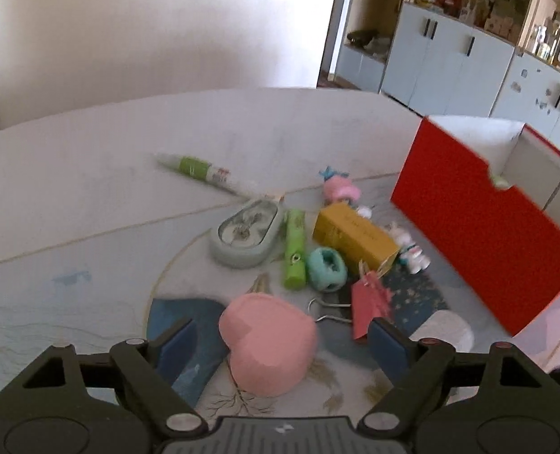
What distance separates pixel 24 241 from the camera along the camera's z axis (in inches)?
9.55

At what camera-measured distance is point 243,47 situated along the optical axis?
3.540 feet

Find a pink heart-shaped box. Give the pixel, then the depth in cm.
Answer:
[269,343], 19.2 cm

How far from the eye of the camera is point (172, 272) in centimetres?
24.8

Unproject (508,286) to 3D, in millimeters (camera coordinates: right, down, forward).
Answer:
(198, 49, 241)

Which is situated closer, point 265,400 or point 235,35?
point 265,400

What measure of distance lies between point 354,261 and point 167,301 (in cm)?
14.9

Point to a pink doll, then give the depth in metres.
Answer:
(341, 188), 0.315 metres

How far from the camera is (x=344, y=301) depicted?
0.25 m

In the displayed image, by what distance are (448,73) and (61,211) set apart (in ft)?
7.49

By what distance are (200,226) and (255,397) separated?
6.11 inches

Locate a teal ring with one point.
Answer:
[325, 269]

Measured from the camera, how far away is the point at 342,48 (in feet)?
8.80

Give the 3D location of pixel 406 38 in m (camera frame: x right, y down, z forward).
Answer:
(0.912, -1.385, 2.055)

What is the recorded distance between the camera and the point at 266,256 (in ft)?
0.89

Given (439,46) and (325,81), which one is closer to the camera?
(439,46)

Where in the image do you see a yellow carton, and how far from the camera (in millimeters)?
[350, 235], 263 millimeters

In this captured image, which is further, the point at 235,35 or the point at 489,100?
the point at 489,100

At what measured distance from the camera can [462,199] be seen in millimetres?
275

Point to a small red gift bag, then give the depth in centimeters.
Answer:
[370,307], 22.5 centimeters

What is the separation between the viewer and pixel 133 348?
3.82 inches

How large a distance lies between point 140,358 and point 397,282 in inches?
9.14

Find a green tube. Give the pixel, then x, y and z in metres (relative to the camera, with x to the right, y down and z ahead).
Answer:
[294,248], at (0.011, 0.017, 0.265)
